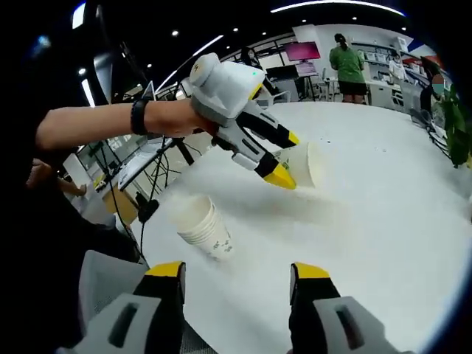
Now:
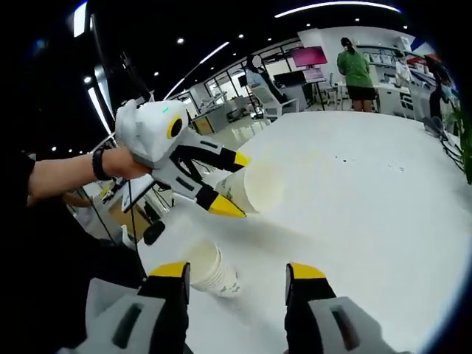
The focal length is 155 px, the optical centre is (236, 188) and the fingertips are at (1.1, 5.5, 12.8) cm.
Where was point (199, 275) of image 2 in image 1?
[190, 226]
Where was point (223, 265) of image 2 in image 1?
[215, 217]
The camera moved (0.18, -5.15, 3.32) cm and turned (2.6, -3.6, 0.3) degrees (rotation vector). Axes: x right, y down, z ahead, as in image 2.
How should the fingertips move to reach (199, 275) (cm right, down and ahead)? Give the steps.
In image 1: (190, 226)
Lens distortion: too large to triangulate
Estimated depth ~ 17.2 cm
Right of the camera ~ -4.8 cm
Down from the camera ~ 11.2 cm
From the fingertips = (right, down, depth) - fingertips = (-4.8, 11.2, 17.2) - (1.1, 5.5, 12.8) = (-5.9, 5.7, 4.4) cm
Between the fingers? no
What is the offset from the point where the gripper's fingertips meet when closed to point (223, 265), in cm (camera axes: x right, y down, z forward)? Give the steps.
In image 1: (215, 217)
Lens distortion: too large to triangulate
Estimated depth ~ 19.0 cm
Right of the camera ~ -1.9 cm
Down from the camera ~ 10.5 cm
From the fingertips = (right, down, depth) - fingertips = (-1.9, 10.5, 19.0) - (1.1, 5.5, 12.8) = (-3.0, 5.0, 6.2) cm
Between the fingers? no
